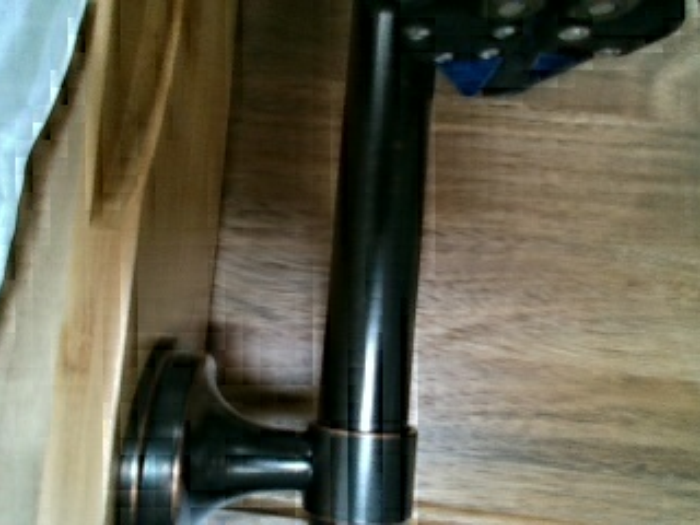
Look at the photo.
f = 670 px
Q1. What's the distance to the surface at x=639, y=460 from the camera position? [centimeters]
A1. Roughly 22.3 cm from the viewpoint.

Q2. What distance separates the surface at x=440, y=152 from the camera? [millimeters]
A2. It's 229 mm away.

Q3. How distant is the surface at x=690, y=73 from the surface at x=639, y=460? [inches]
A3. They're about 5.2 in apart.

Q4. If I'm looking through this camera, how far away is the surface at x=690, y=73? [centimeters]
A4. The camera is 23.4 cm from the surface at x=690, y=73.

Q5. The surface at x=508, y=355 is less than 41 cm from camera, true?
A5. Yes

